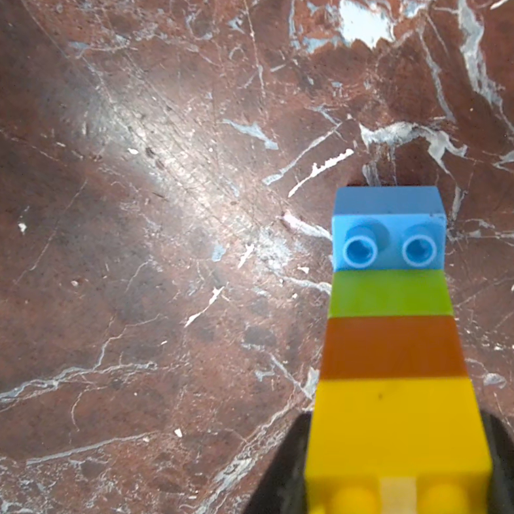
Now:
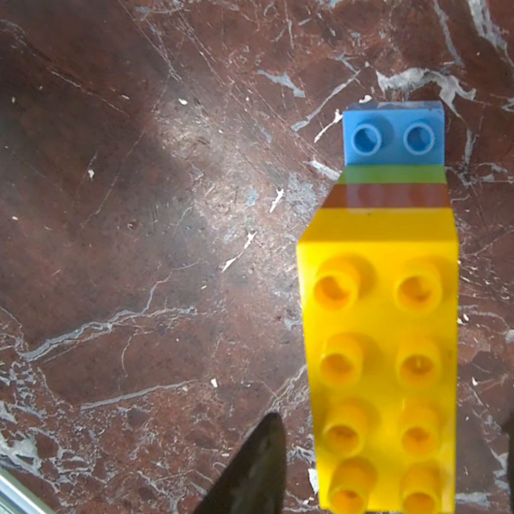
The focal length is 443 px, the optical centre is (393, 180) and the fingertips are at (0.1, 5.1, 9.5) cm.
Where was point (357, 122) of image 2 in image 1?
[349, 228]
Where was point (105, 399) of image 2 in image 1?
[55, 453]
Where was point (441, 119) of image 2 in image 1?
[440, 215]
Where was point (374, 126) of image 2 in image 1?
[369, 235]
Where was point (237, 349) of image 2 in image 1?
[203, 400]
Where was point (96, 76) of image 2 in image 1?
[22, 120]
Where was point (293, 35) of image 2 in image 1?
[264, 82]
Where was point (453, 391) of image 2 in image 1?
out of view
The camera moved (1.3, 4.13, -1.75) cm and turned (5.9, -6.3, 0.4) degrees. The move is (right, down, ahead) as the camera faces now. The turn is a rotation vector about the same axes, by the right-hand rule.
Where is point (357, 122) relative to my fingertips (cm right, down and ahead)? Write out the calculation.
Same point in image 1: (349, 228)
Lens distortion: small
With the camera's turn undone = (349, 228) rotated by (-5.9, 6.3, -0.4) degrees = (398, 275)
Parallax in y = 275 - 122 = 153 px
Pixels from centre = 275 - 180 = 95 px
Depth = (focal length × move down - pixels from centre × move ahead) / parallax = (443 × 4.13 - 95 × (-1.75)) / 153 = (1829.59 - (-166.25)) / 153 = 1995.84 / 153 = 13.0 cm
Right of the camera = (x - centre x) × depth / focal length = (357 - 393) × 13.0 / 443 = -1.1 cm
Down from the camera = (y - centre y) × depth / focal length = (122 - 180) × 13.0 / 443 = -1.7 cm
Offset = (right, down, depth) - fingertips = (-1.1, -1.7, 13.0) - (0.1, 5.1, 9.5) = (-1.2, -6.8, 3.5) cm
Would closing now pinch that exact spot? no
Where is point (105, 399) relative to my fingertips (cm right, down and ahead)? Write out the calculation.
Same point in image 1: (55, 453)
Lens distortion: small
With the camera's turn undone = (55, 453) rotated by (-5.9, 6.3, -0.4) degrees = (109, 498)
Parallax in y = 498 - 399 = 99 px
Pixels from centre = 498 - 180 = 318 px
Depth = (focal length × move down - pixels from centre × move ahead) / parallax = (443 × 4.13 - 318 × (-1.75)) / 99 = (1829.59 - (-556.5)) / 99 = 2386.09 / 99 = 24.1 cm
Right of the camera ≈ -15.7 cm
Down from the camera ≈ 11.1 cm
Offset = (right, down, depth) - fingertips = (-15.7, 11.1, 24.1) - (0.1, 5.1, 9.5) = (-15.8, 6.0, 14.6) cm
Would closing now pinch that exact spot? no
